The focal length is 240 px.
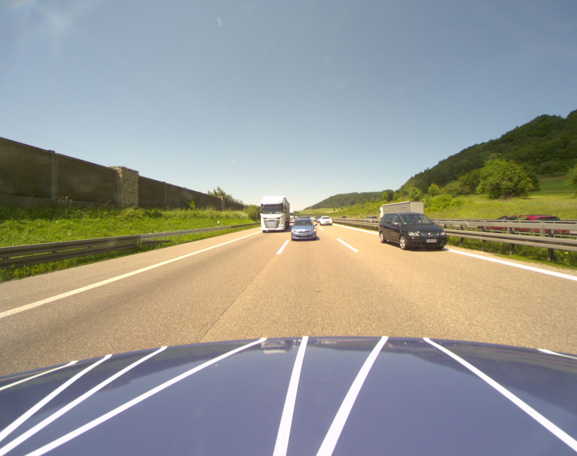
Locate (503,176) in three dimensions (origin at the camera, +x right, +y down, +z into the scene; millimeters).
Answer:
(54401, -13127, 54891)

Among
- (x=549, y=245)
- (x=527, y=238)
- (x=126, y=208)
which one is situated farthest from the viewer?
(x=126, y=208)

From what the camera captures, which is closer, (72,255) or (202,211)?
(72,255)

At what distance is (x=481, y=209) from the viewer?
39.6 m

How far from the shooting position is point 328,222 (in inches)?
1579

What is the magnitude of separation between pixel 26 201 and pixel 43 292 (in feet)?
35.9

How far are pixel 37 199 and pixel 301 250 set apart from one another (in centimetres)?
1513

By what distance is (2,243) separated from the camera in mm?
10187

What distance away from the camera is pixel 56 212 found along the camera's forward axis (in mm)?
14230

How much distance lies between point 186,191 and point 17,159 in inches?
759

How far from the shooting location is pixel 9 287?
7051mm

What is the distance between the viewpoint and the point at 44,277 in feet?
26.5

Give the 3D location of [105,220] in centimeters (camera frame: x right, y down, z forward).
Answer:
(-1209, -53, 1674)

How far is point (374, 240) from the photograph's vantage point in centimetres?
1500

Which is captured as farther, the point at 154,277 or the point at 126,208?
the point at 126,208

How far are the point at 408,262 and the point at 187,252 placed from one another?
420 inches

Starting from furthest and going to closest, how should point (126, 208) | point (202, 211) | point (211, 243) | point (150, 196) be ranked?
point (202, 211) > point (150, 196) > point (126, 208) > point (211, 243)

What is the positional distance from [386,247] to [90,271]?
1214cm

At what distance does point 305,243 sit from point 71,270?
10339mm

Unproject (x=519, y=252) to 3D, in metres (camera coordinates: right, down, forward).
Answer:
(8.05, 0.85, 7.62)

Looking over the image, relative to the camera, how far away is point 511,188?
5438cm

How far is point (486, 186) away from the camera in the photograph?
214 feet

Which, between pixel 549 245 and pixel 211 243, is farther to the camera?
pixel 211 243
